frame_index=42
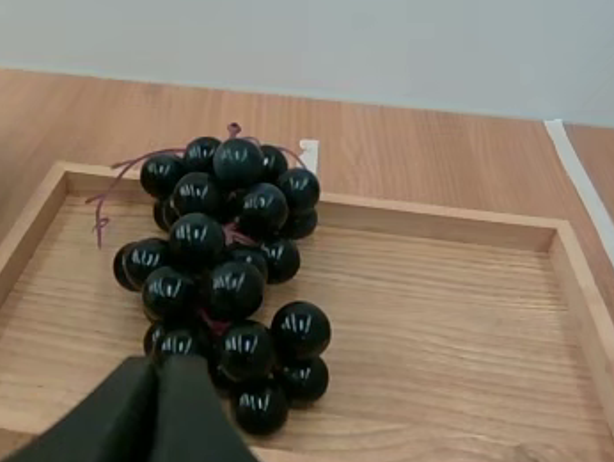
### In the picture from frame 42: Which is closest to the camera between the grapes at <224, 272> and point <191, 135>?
the grapes at <224, 272>

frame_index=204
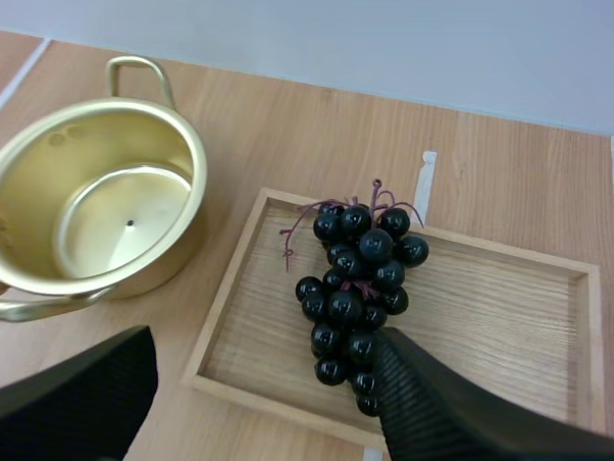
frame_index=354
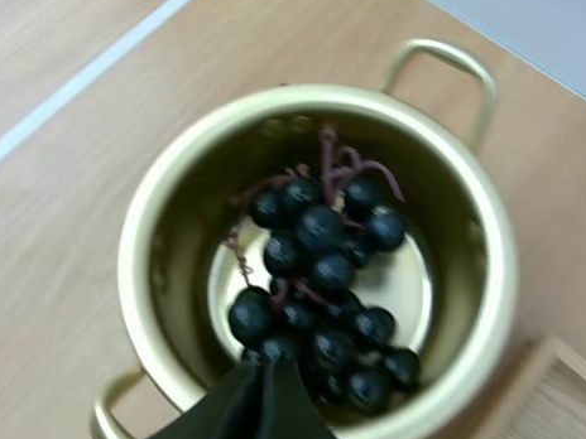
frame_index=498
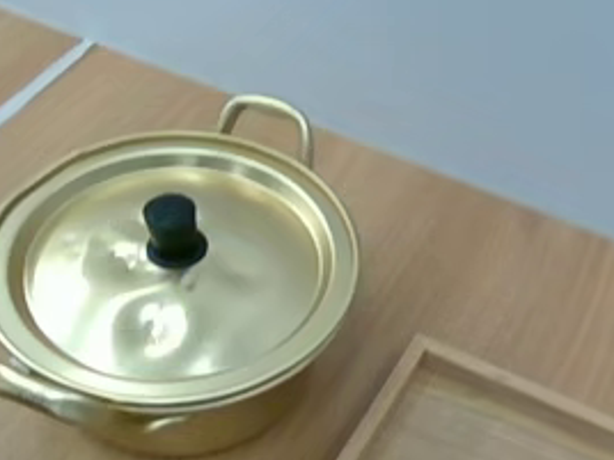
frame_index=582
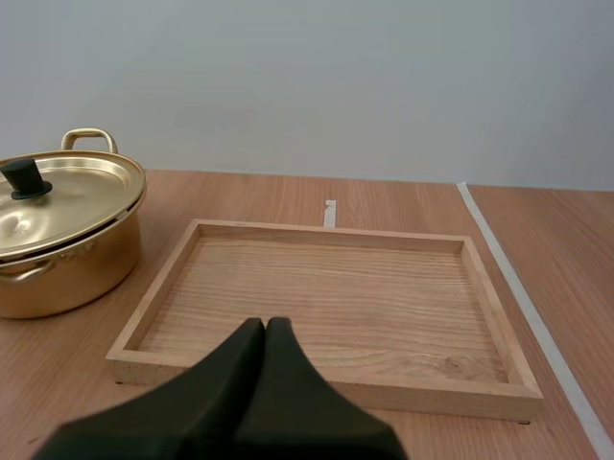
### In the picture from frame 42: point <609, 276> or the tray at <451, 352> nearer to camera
the tray at <451, 352>

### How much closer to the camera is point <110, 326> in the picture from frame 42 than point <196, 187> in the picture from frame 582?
6.8 inches

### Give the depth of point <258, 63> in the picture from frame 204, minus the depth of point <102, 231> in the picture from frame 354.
4.4 inches

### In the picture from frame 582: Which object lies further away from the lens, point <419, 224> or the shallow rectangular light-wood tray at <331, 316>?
point <419, 224>

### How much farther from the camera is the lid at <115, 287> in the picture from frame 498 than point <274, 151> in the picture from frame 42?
3.2 inches

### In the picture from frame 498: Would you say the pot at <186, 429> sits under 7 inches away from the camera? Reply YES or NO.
NO

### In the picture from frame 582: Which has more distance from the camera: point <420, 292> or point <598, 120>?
point <598, 120>

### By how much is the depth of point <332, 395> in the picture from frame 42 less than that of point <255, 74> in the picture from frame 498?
13.1 inches

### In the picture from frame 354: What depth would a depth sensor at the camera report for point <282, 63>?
~12.9 inches

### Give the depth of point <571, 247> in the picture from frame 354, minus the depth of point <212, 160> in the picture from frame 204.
-4.1 inches

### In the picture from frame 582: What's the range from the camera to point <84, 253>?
~10.2 inches

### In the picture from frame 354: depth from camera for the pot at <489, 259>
~7.6 inches

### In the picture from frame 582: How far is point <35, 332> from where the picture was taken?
~10.6 inches

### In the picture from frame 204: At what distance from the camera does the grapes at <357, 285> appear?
~10.2 inches

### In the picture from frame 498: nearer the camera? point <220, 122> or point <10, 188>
point <220, 122>

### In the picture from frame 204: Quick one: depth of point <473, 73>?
~13.4 inches

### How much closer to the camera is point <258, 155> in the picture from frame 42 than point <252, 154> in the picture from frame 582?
7.5 inches

